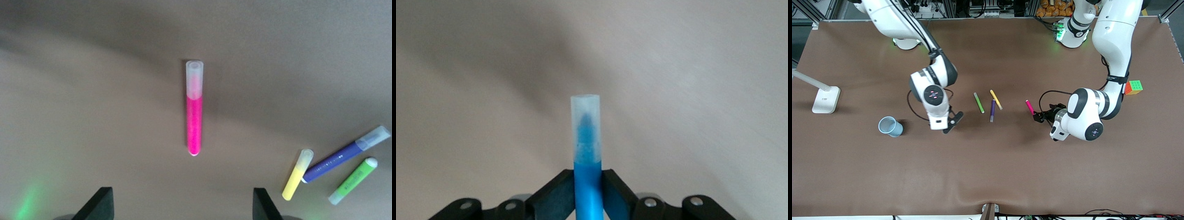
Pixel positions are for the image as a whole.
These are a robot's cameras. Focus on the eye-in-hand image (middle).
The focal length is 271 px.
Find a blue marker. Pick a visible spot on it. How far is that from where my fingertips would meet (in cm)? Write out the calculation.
Where the fingertips would meet: pixel (589, 179), depth ≈ 16.4 cm
Blue marker: pixel (589, 181), depth ≈ 14.1 cm
Forward = object depth − fingertip depth = 14.1 − 16.4 = -2.3 cm
Right of the fingertips ≈ 0.2 cm
Down from the fingertips ≈ -0.8 cm
Straight-line distance = √(forward² + right² + down²) = √((-2.3)² + 0.2² + (-0.8)²) = 2.4 cm
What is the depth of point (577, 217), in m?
0.144
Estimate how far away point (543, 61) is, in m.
0.228
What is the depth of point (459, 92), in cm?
23.3
